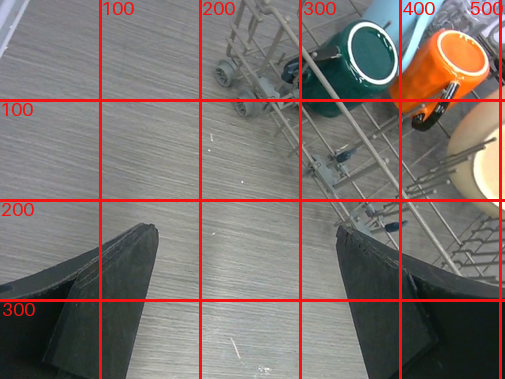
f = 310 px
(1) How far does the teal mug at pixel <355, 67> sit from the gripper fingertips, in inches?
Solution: About 9.7 inches.
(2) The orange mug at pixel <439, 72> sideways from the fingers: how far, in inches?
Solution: Right by 9.0 inches.
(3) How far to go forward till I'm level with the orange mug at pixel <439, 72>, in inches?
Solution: About 10.2 inches.
